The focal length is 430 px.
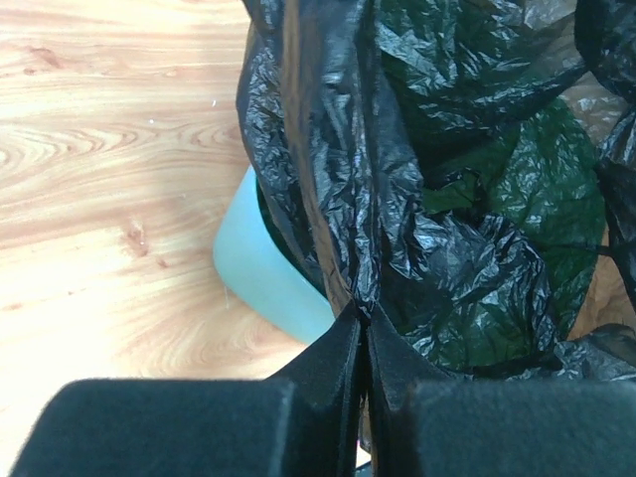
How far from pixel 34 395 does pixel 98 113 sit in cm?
24.9

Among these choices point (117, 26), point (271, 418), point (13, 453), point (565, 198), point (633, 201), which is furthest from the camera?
point (117, 26)

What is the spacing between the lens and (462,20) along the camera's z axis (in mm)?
232

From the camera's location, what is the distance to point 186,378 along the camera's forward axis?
0.116 ft

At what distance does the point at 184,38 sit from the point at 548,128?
371 mm

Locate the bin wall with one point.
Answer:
(263, 269)

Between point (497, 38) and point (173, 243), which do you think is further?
point (173, 243)

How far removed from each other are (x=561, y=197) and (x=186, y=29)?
0.402 m

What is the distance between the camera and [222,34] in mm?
473

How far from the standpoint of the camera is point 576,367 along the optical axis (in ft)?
0.672

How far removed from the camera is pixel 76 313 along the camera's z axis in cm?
38.7

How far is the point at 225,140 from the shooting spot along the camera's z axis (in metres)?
0.456

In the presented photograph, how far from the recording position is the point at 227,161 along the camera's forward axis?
45.4 centimetres

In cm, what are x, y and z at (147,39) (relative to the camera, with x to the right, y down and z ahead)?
(-16.8, -19.8, 44.4)

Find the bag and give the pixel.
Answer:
(452, 199)

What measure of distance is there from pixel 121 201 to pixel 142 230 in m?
0.032

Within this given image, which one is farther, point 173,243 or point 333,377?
point 173,243

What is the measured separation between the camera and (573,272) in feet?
0.797

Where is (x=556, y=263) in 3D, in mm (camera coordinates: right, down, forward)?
(147, 16, 250)
